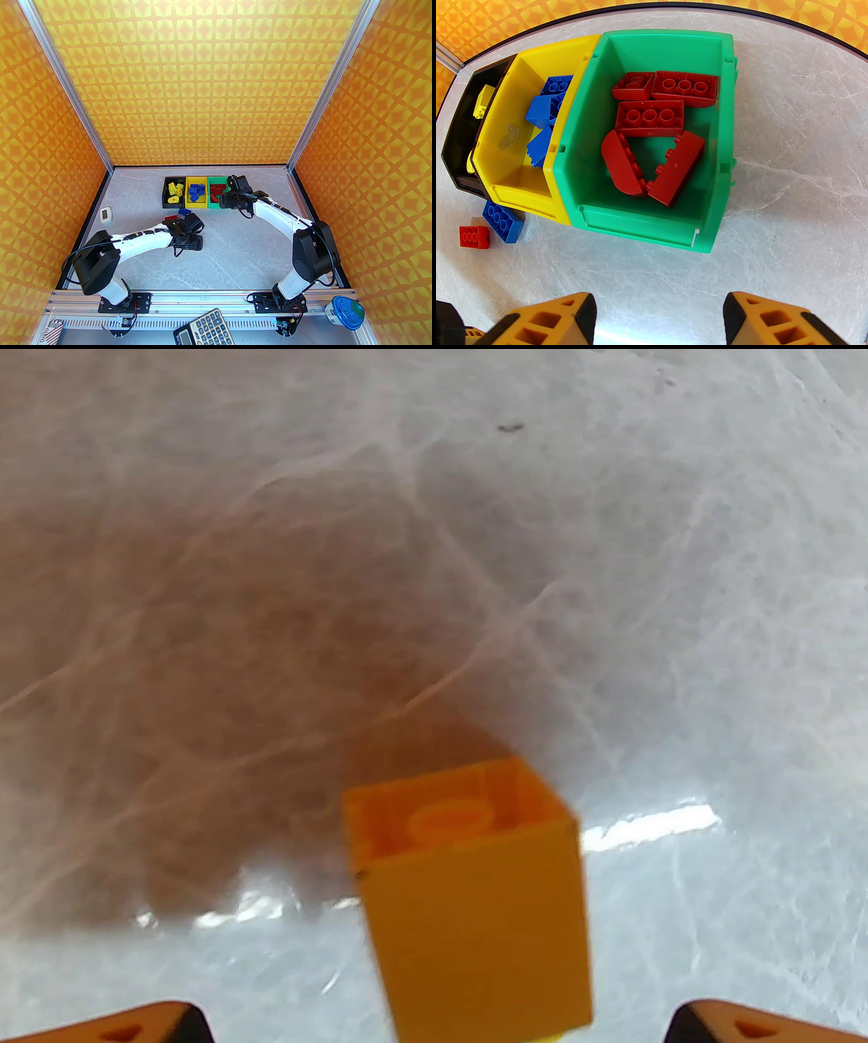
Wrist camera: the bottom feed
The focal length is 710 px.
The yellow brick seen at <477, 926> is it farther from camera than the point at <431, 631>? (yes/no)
no

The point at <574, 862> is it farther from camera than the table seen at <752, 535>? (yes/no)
no

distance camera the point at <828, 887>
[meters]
Depth: 0.144 m.

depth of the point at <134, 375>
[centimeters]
It's roughly 10.1 cm from the lens.

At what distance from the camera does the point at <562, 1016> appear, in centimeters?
It's roughly 9.8 cm from the lens.

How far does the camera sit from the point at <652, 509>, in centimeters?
It's 11.9 cm away.

